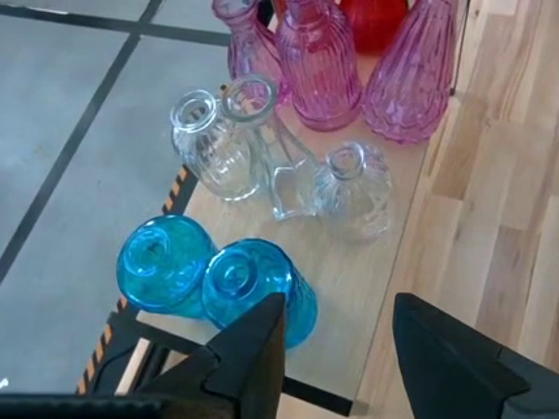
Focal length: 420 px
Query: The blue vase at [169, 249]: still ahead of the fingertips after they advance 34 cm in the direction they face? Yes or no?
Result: No
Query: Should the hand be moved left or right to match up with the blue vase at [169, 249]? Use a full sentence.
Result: Horizontally, the blue vase at [169, 249] is offset from the gripper to the left.
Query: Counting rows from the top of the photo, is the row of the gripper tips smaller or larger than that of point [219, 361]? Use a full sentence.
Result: The row number is smaller for the gripper tips.
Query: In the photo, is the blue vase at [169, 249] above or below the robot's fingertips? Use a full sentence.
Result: In the photo, the blue vase at [169, 249] is above the robot's fingertips.
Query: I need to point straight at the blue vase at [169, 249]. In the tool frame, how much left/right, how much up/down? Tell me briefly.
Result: Move the gripper 10.1 cm left and 4.6 cm down.
